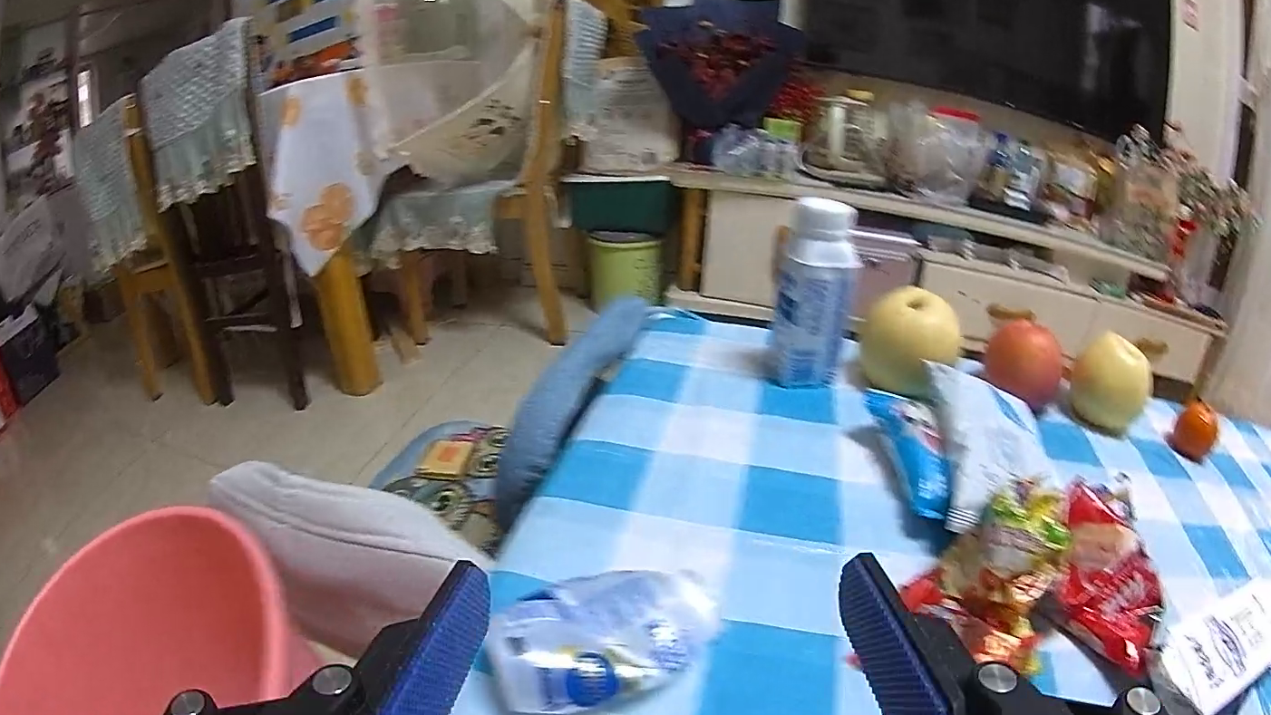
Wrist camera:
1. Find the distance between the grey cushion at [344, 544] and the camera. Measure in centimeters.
25.5cm or so.
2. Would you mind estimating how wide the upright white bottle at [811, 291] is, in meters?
Probably around 0.055m.
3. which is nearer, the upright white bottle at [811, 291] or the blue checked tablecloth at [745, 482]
The blue checked tablecloth is in front.
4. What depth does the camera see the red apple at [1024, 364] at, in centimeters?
Depth: 35.8cm.
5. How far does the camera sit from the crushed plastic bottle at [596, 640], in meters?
Roughly 0.192m.
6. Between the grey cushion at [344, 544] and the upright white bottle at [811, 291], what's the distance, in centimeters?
~32.7cm
